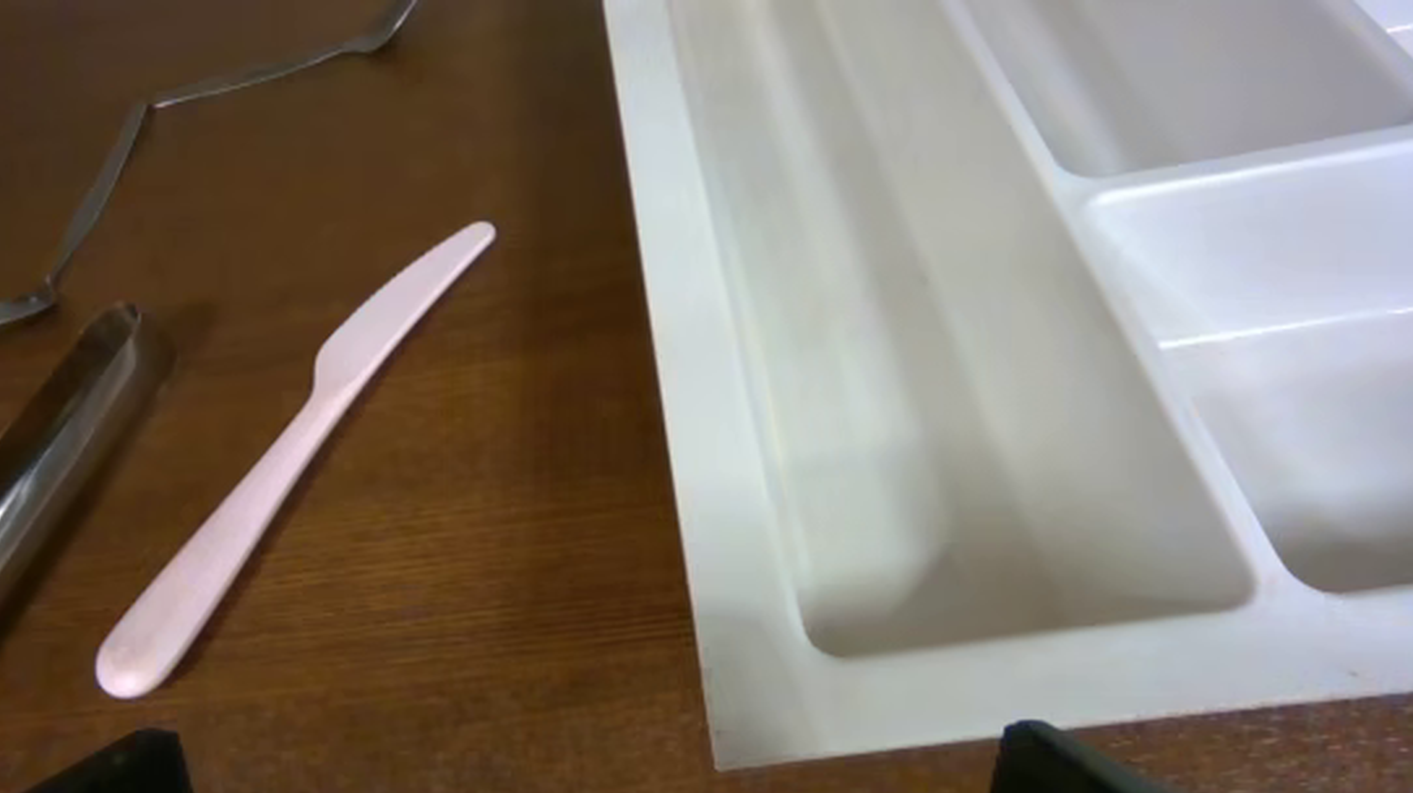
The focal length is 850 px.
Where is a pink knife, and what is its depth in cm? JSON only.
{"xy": [144, 648], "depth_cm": 21.5}
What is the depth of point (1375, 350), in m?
0.208
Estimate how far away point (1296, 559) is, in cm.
18.7
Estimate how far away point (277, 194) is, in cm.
31.0
